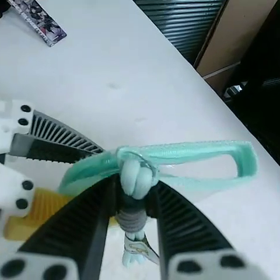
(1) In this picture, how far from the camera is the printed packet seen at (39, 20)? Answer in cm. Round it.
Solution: 47 cm.
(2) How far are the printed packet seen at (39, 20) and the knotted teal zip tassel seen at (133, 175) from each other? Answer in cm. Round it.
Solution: 45 cm.
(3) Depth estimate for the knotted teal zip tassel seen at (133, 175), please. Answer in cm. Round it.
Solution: 13 cm.
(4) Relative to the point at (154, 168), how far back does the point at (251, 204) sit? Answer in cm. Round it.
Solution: 29 cm.
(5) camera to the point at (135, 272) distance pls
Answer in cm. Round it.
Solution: 31 cm.
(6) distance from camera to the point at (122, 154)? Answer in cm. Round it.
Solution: 13 cm.
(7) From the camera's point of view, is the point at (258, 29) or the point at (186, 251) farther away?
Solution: The point at (258, 29).
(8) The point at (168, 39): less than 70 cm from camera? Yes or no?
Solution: No.
